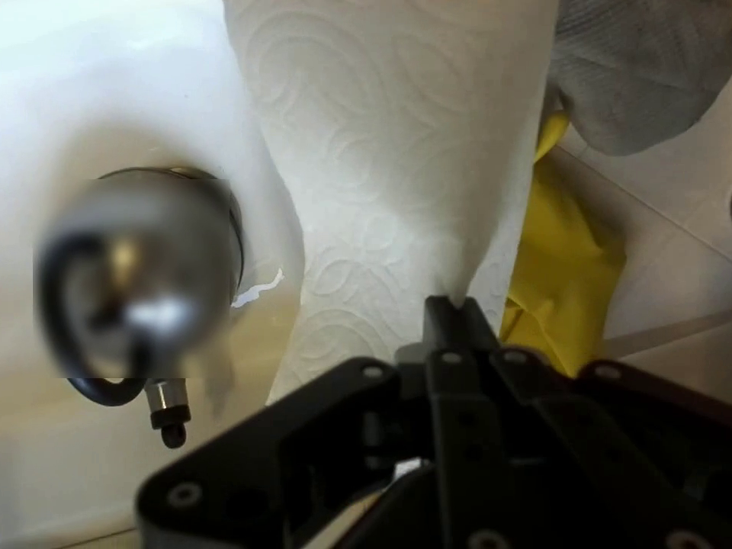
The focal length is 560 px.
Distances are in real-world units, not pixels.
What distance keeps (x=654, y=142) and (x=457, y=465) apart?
0.363m

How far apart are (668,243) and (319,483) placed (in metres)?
0.429

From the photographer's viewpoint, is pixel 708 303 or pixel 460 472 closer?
pixel 460 472

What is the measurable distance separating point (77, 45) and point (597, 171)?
45.3 cm

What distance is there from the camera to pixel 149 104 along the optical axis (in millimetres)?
531

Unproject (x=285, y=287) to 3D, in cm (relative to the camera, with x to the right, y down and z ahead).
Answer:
(-9.2, 1.5, 63.3)

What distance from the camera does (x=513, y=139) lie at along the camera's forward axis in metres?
0.164

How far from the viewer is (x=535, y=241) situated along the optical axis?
1.356 ft

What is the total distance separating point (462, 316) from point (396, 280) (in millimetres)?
32

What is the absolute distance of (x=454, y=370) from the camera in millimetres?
123

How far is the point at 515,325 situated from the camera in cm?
45.3

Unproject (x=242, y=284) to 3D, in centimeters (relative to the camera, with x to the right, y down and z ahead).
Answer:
(-14.0, 1.1, 62.9)

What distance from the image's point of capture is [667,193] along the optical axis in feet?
1.428

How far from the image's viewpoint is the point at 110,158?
0.550 m

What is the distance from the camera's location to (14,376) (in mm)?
633

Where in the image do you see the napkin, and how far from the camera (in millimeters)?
(382, 152), 164 millimeters

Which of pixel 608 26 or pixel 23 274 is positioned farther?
pixel 23 274

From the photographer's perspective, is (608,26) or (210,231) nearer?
(608,26)
